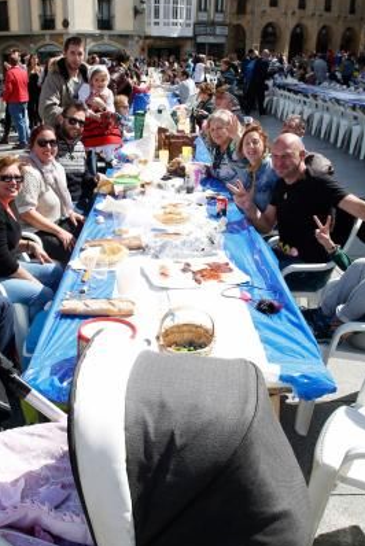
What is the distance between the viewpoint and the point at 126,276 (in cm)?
276

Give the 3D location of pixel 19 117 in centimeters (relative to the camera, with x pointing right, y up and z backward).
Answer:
(-344, 330, -1079)

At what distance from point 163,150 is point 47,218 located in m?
1.93

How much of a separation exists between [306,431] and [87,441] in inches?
86.1

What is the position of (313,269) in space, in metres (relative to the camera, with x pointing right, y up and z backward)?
(0.92, 0.03, -3.78)

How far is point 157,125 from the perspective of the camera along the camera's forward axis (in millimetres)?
8158

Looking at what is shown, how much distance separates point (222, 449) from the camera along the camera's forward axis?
4.03 feet

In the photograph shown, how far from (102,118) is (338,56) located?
2426cm

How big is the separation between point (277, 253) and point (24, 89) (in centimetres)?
813

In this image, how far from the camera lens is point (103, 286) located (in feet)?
9.21

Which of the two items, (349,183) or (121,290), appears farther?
(349,183)

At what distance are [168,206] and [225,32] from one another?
4412cm

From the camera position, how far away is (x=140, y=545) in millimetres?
1274

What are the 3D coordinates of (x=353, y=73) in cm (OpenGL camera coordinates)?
(724, 852, -2282)

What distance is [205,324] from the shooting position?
218cm

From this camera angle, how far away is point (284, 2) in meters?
43.8

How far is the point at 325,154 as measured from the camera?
38.3ft

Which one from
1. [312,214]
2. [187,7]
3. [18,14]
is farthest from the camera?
[187,7]

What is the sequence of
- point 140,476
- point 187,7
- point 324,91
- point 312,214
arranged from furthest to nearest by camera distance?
point 187,7 > point 324,91 > point 312,214 > point 140,476

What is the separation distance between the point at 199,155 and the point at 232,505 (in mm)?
5751

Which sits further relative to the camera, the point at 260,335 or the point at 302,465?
the point at 302,465

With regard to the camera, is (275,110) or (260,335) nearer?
(260,335)

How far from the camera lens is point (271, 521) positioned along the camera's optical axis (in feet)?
4.22
